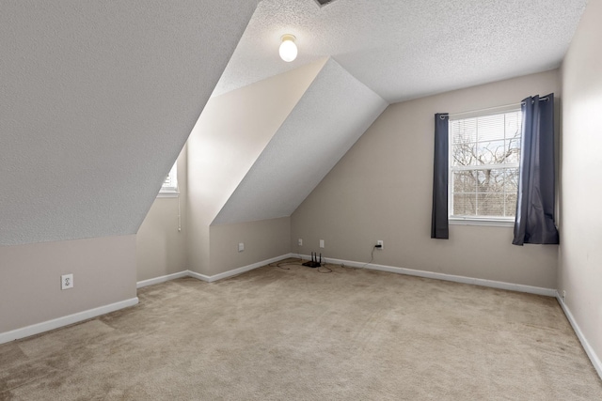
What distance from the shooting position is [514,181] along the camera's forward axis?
3.38 m

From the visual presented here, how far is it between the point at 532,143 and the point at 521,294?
1.56 metres

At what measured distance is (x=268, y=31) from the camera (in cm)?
229

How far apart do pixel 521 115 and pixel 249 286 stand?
11.5ft

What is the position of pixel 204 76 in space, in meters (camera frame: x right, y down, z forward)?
(-0.62, -0.80, 1.96)

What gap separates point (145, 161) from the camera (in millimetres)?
2289

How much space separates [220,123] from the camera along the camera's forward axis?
3.58m

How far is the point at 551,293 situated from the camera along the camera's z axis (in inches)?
122

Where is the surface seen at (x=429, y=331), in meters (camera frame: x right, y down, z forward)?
(0.99, 1.02, 2.35)

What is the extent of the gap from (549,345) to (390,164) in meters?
2.51

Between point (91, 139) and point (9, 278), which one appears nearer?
point (91, 139)

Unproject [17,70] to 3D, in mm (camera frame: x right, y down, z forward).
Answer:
(-1288, -589, 1379)

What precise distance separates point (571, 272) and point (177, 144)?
3325 millimetres

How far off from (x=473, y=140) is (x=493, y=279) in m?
1.61

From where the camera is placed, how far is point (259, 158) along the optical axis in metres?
3.23

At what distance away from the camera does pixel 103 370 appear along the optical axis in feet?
6.06

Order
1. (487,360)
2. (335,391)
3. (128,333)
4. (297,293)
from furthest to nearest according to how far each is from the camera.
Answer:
(297,293) → (128,333) → (487,360) → (335,391)

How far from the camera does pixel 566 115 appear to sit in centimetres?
270

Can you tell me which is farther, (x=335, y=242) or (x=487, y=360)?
(x=335, y=242)

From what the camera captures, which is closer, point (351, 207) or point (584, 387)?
point (584, 387)

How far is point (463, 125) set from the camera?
365 cm

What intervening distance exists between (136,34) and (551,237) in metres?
3.80

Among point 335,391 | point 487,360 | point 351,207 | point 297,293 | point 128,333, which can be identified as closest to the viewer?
point 335,391
